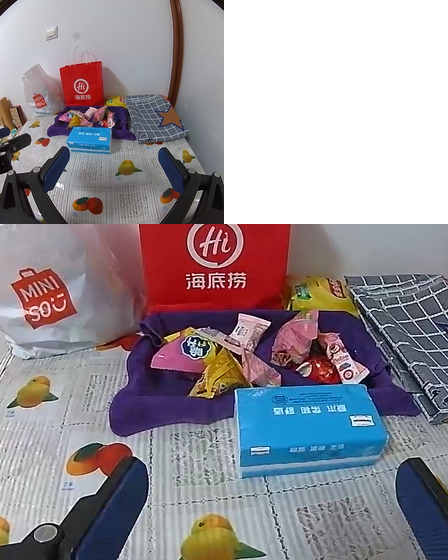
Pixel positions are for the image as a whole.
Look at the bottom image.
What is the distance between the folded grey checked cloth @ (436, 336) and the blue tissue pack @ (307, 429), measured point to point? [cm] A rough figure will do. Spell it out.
thirty-six centimetres

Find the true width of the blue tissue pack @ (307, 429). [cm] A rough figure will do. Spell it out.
nine centimetres

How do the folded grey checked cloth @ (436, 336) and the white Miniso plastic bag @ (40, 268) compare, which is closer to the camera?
the white Miniso plastic bag

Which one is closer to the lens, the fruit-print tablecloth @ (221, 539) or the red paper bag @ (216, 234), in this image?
the fruit-print tablecloth

